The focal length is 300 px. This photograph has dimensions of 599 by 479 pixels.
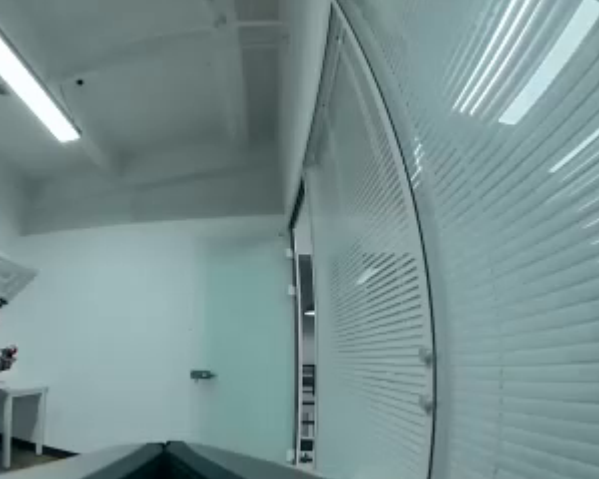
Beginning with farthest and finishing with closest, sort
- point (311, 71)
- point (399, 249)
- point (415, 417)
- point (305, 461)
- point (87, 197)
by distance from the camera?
1. point (87, 197)
2. point (305, 461)
3. point (311, 71)
4. point (399, 249)
5. point (415, 417)

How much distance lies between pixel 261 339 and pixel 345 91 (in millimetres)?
1921

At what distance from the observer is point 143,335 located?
233.8 centimetres

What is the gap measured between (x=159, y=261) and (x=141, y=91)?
5.159ft

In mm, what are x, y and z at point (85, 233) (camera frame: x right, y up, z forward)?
(-2171, 143, 2625)

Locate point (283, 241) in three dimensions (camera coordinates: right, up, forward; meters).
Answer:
(-0.138, -0.016, 2.782)

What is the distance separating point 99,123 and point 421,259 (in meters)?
3.027

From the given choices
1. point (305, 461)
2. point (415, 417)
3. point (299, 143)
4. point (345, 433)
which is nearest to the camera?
point (415, 417)

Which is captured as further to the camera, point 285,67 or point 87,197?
point 87,197

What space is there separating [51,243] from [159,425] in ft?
7.569

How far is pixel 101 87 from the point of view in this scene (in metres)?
2.154

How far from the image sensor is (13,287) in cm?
228.5

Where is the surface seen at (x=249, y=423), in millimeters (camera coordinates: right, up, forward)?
(-312, -1485, 2195)

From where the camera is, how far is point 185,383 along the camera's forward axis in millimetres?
2242

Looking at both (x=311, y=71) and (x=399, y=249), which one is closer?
(x=399, y=249)

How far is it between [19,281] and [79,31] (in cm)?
264.7

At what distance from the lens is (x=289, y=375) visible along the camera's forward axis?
2.383 m

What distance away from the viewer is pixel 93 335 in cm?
226.2

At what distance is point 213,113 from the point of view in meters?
2.848

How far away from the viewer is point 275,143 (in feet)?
10.610

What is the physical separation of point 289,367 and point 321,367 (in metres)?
0.930

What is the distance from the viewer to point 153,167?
9.883 ft

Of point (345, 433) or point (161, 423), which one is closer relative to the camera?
point (345, 433)
